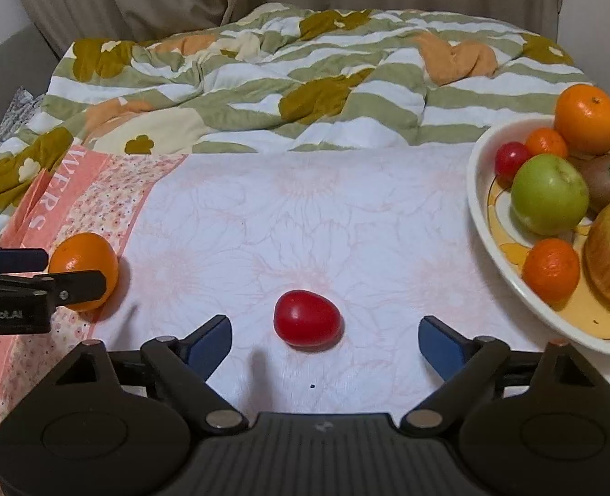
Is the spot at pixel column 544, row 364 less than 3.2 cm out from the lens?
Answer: No
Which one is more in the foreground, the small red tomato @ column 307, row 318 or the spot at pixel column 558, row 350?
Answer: The spot at pixel column 558, row 350
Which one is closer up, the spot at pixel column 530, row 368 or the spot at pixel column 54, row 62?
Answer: The spot at pixel column 530, row 368
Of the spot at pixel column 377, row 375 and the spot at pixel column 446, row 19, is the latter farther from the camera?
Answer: Yes
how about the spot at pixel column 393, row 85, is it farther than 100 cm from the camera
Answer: No
